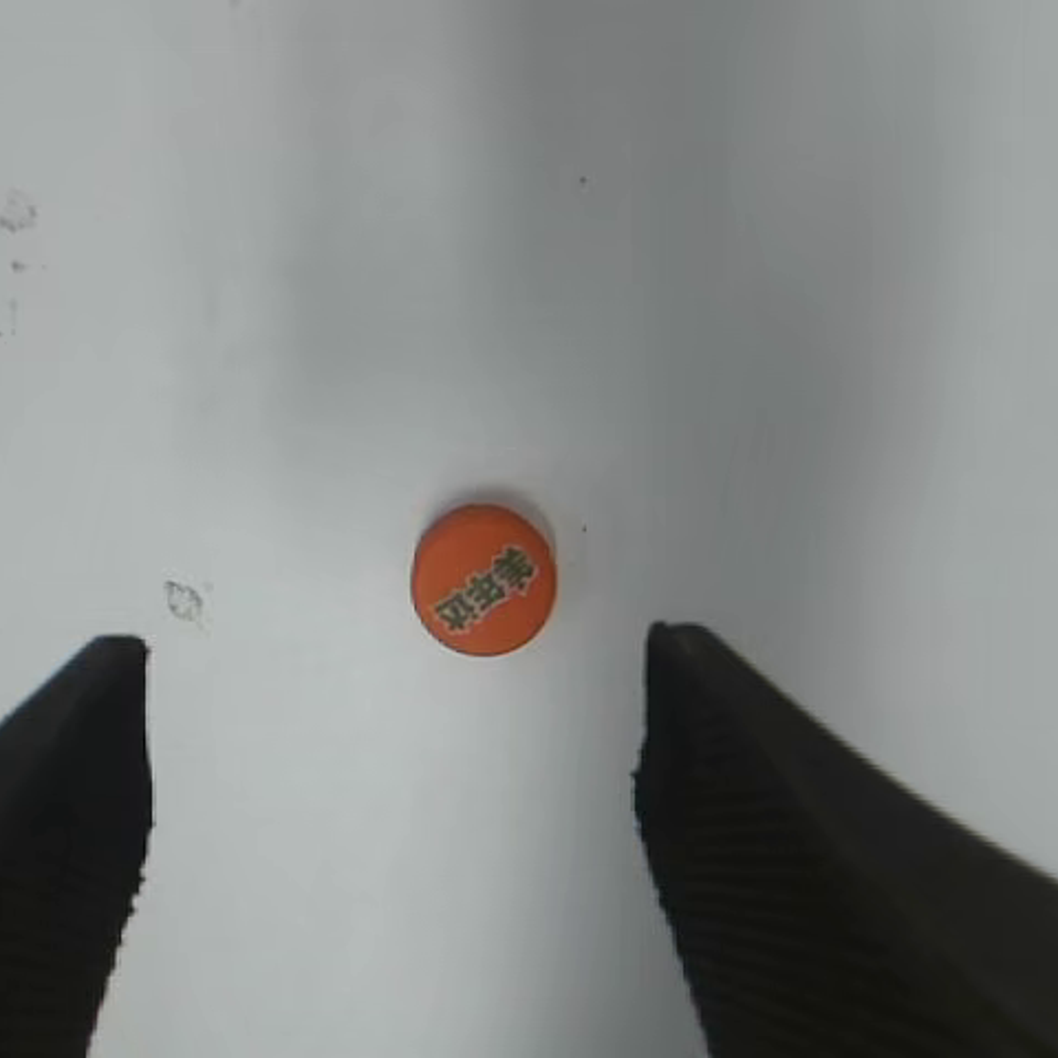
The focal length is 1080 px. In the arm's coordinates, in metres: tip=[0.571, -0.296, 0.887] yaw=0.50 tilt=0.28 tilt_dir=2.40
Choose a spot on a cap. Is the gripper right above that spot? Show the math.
Cap: pixel (481, 574)
Where the gripper would land: (434, 540)
Offset right in the image ≈ 0.010 m
Offset up in the image ≈ -0.007 m
Image right, in the arm's axes = (cos(yaw), sin(yaw)) = (cos(0.50), sin(0.50)) = (0.878, 0.479)
Image up, in the arm's axes = (-sin(yaw), cos(yaw)) = (-0.479, 0.878)
Move = offset right * image right + offset up * image up = 0.010 * (0.878, 0.479) + (-0.007) * (-0.479, 0.878) = (0.012, -0.001) m
New position = tip + move = (0.571, -0.296) + (0.012, -0.001) = (0.583, -0.297) m
Distance to move = sqrt(0.012^2 + (-0.001)^2) = 0.012 m
Lined up (within 0.02 m)? 0.012 < 0.02, so yes
